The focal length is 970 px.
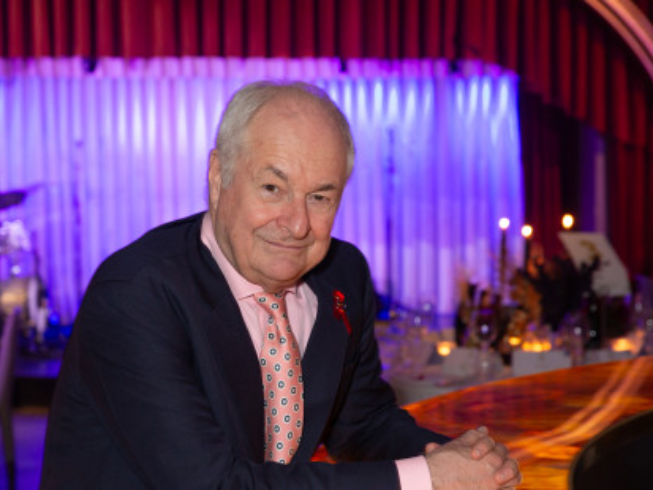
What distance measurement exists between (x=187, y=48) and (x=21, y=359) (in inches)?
126

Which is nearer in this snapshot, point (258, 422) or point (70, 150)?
point (258, 422)

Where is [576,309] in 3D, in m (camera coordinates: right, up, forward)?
(1.04, -0.27, 4.10)

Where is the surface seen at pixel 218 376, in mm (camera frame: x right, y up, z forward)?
(-171, -211, 1537)

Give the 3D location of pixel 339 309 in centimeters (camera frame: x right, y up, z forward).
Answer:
(2, -12, 182)

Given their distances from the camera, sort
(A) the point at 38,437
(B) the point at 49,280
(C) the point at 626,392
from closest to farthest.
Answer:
(C) the point at 626,392 → (A) the point at 38,437 → (B) the point at 49,280

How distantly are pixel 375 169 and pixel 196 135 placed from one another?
5.79 feet

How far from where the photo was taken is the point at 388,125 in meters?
9.38

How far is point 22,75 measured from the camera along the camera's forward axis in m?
9.15

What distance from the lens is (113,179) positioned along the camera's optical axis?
928cm

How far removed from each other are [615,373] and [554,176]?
23.7 feet

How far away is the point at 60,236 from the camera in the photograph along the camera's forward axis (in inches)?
362

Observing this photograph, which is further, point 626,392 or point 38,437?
point 38,437

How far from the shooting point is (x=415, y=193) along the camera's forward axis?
9.45 metres

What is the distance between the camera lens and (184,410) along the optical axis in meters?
1.42

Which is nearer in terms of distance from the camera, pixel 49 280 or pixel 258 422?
pixel 258 422

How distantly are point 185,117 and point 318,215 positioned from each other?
7.95 metres

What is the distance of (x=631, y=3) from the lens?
8.73 m

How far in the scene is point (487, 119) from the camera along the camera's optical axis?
9510 mm

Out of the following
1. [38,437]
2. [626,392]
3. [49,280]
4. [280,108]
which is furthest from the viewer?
[49,280]

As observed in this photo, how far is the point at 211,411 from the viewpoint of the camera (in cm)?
152

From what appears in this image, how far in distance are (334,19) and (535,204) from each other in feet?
8.52

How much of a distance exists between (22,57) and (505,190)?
476cm
